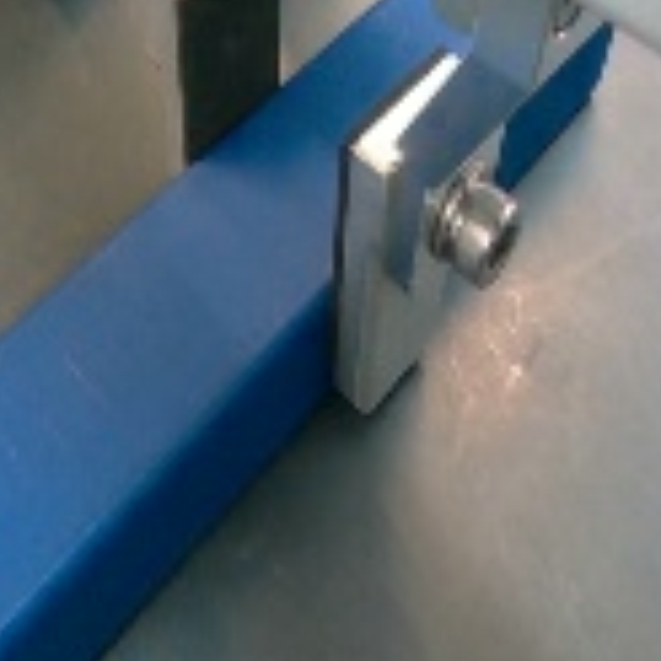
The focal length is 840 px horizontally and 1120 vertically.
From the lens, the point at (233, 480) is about 5.3 inches away.
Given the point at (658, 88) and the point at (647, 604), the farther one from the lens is the point at (658, 88).
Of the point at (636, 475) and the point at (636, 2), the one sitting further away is the point at (636, 475).
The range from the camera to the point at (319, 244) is 5.7 inches.
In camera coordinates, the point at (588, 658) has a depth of 5.0 inches.
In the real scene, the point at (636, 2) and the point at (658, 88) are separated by 5.1 inches, point to point.
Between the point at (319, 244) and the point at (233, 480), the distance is 1.3 inches.
